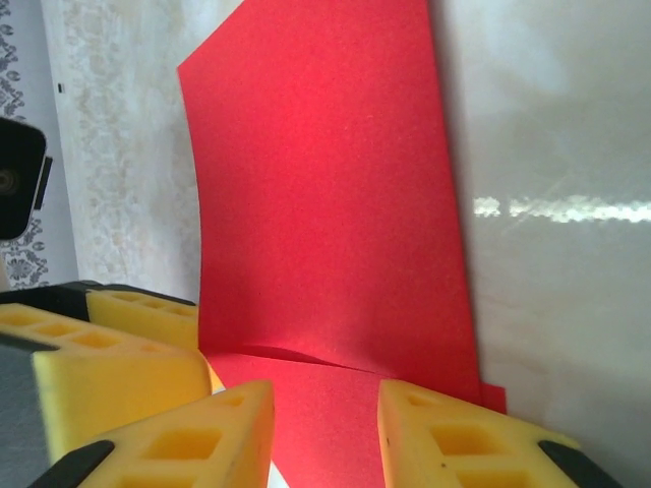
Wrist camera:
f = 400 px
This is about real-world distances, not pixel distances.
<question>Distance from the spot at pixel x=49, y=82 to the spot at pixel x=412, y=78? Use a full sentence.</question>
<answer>The spot at pixel x=412, y=78 and the spot at pixel x=49, y=82 are 62.3 centimetres apart.</answer>
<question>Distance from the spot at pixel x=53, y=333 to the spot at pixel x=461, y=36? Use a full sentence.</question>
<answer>The spot at pixel x=461, y=36 and the spot at pixel x=53, y=333 are 11.9 centimetres apart.</answer>
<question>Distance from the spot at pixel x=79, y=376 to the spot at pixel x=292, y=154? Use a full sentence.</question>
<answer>The spot at pixel x=292, y=154 and the spot at pixel x=79, y=376 are 7.5 centimetres apart.</answer>
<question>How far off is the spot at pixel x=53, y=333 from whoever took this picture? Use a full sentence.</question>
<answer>Seen from the camera, the spot at pixel x=53, y=333 lies at a depth of 10.4 centimetres.</answer>
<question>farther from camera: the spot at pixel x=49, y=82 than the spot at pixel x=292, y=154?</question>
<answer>yes</answer>
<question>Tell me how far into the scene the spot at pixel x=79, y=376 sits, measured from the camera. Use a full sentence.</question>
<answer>The estimated depth of the spot at pixel x=79, y=376 from the camera is 8.4 centimetres.</answer>
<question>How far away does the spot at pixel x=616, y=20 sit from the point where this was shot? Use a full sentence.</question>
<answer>The spot at pixel x=616, y=20 lies at roughly 5.6 centimetres from the camera.</answer>
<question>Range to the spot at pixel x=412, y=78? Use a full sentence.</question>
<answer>From the viewpoint of this photo, the spot at pixel x=412, y=78 is 8.2 centimetres away.</answer>
